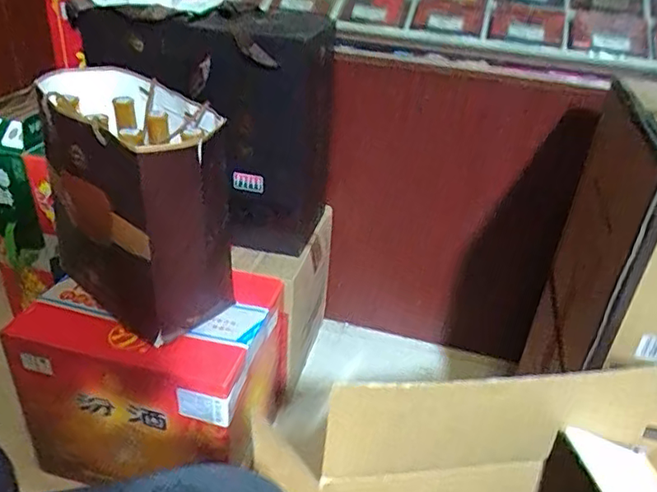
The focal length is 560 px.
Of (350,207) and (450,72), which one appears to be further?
(350,207)

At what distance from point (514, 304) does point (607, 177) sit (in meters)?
0.577

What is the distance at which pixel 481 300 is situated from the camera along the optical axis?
1293 millimetres

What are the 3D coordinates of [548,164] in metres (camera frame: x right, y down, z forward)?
(0.392, -0.144, 0.992)

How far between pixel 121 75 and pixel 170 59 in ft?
0.237

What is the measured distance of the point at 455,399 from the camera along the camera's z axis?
538 millimetres

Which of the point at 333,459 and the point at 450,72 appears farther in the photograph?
the point at 450,72

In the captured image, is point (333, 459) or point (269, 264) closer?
point (333, 459)

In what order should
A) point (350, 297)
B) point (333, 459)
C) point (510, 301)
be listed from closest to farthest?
1. point (333, 459)
2. point (510, 301)
3. point (350, 297)

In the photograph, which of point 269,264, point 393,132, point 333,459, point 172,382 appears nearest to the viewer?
point 333,459

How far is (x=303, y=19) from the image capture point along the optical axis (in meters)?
0.822

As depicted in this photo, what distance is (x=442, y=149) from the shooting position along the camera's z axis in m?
1.048

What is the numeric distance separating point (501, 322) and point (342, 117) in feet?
1.980

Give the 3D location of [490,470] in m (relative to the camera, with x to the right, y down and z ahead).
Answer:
(0.181, 0.252, 0.625)

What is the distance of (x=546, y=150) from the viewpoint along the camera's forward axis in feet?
3.189

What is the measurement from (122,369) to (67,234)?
0.209m

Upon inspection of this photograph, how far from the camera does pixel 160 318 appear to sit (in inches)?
28.38

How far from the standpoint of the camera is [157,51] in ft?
2.589

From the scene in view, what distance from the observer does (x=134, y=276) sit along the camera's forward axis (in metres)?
0.699

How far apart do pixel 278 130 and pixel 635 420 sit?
597 mm

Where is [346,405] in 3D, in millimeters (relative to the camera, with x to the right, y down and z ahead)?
(17, 154, 539)

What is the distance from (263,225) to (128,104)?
282 mm

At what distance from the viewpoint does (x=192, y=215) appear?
25.13 inches
